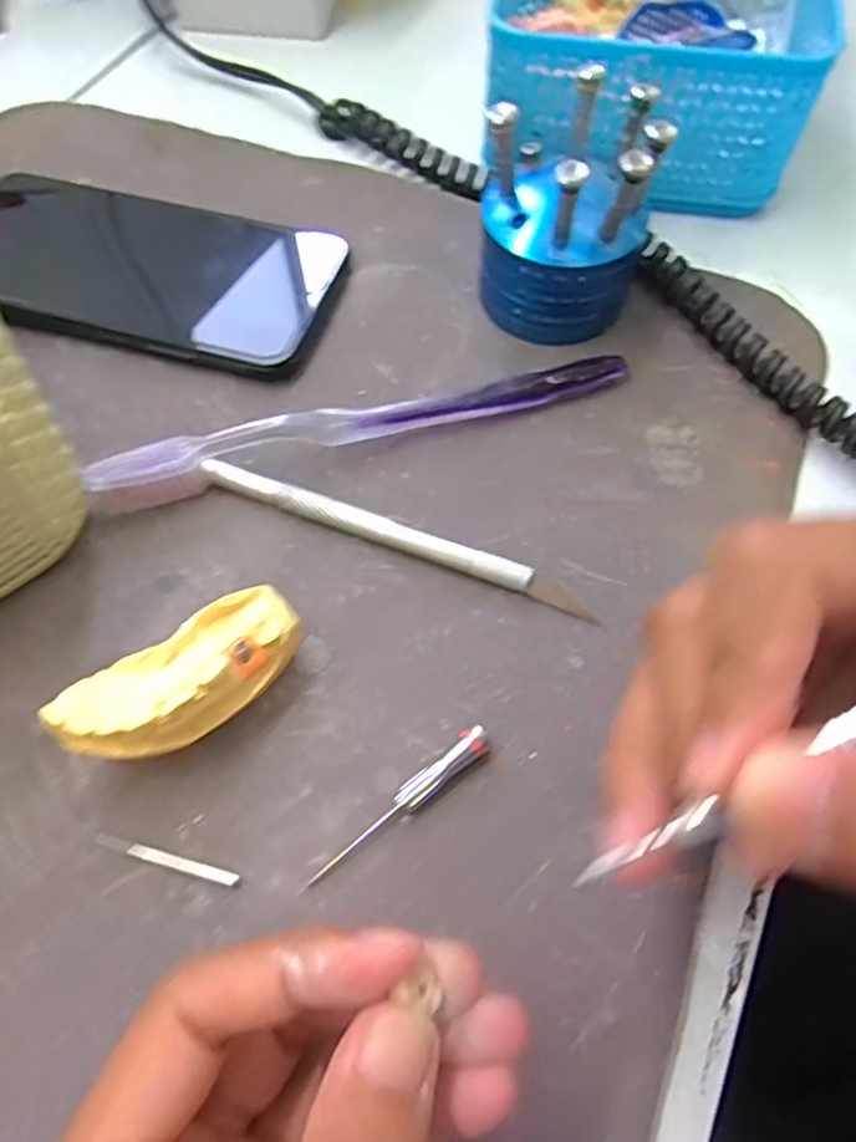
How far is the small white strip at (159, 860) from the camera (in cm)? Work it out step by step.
Edge pixels: (95, 838), (239, 883)
True size parallel to the image plane ≈ 4.0 cm
Size in pixels = √((239 − 95)² + (883 − 838)²) = 151 px
Focal length ≈ 710 px
Depth = focal length × true size ÷ size in pixels = 710 × 4.0 ÷ 151 = 18.8 cm
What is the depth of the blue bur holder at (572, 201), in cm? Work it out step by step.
Edge pixels: (601, 65), (519, 338)
True size parallel to the image plane ≈ 10.2 cm
Size in pixels = √((601 − 519)² + (338 − 65)²) = 285 px
Depth = focal length × true size ÷ size in pixels = 710 × 10.2 ÷ 285 = 25.4 cm
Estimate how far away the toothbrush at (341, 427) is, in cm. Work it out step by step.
Edge pixels: (85, 493), (617, 355)
True size parallel to the image plane ≈ 18.8 cm
Size in pixels = √((617 − 85)² + (493 − 355)²) = 550 px
Depth = focal length × true size ÷ size in pixels = 710 × 18.8 ÷ 550 = 24.3 cm
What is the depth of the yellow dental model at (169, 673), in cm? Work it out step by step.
Edge pixels: (66, 749), (296, 613)
True size parallel to the image plane ≈ 7.4 cm
Size in pixels = √((296 − 66)² + (749 − 613)²) = 267 px
Depth = focal length × true size ÷ size in pixels = 710 × 7.4 ÷ 267 = 19.7 cm
